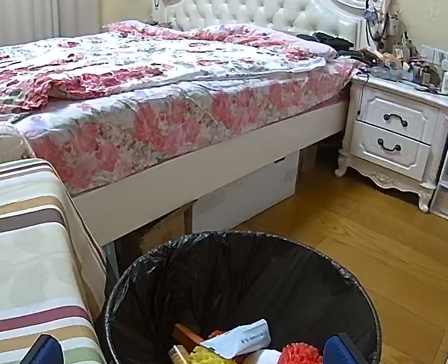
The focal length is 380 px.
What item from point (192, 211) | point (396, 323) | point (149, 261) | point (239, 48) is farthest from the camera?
point (239, 48)

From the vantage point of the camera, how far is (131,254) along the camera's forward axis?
1104 mm

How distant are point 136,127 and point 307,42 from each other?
3.684 feet

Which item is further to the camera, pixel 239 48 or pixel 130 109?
pixel 239 48

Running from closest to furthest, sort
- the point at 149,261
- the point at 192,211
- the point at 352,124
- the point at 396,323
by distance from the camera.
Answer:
the point at 149,261 → the point at 396,323 → the point at 192,211 → the point at 352,124

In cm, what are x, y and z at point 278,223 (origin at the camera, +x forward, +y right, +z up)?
(152.2, 22.3, -16.7)

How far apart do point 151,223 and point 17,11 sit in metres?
2.529

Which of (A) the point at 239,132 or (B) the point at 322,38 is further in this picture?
(B) the point at 322,38

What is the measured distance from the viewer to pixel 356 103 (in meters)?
1.748

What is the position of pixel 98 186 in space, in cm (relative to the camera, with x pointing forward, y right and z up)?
(87.3, -30.0, -0.5)

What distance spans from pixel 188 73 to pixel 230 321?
78.6 centimetres

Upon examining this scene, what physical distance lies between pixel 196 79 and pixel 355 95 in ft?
3.230

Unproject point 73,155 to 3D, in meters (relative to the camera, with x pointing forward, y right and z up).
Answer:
(0.788, -0.330, 0.065)

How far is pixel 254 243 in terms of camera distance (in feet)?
1.509

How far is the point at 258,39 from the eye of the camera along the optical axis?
1853 millimetres

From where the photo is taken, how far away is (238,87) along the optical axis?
45.57 inches

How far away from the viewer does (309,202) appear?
5.517 feet

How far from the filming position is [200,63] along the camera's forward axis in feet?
3.865

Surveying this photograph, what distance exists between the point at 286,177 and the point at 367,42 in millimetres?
1006

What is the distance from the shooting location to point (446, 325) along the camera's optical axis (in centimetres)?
101.7

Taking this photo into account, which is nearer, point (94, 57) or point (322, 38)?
point (94, 57)

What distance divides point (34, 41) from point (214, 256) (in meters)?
3.015

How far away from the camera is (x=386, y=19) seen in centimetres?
183.6
